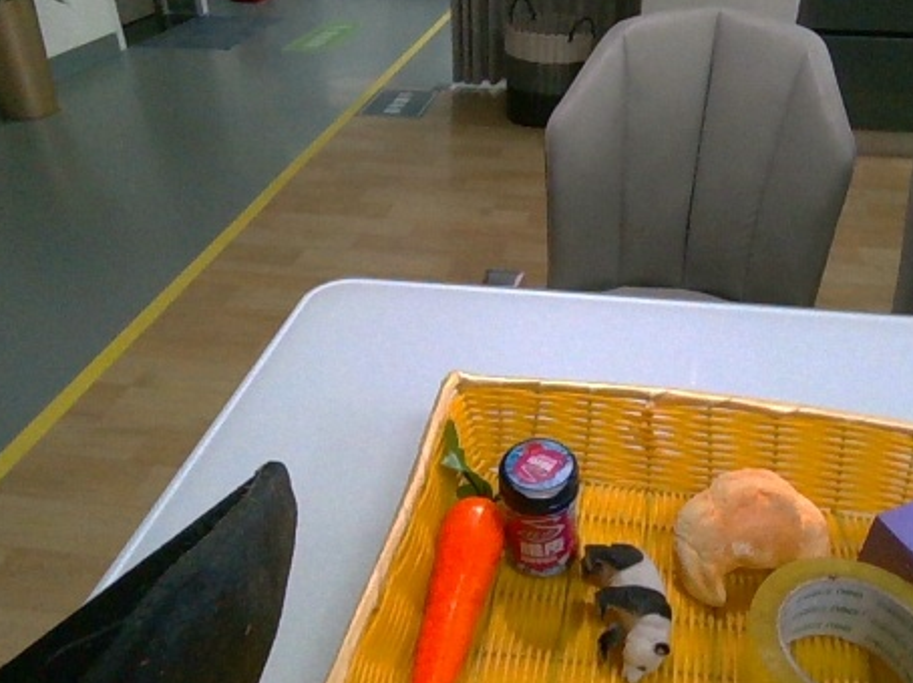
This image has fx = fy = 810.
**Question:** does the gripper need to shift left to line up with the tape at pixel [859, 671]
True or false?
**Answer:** false

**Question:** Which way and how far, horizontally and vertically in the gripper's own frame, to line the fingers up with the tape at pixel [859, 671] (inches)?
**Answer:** right: 6.8, down: 12.6

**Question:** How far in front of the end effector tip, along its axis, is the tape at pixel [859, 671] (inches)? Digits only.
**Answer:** 8.3

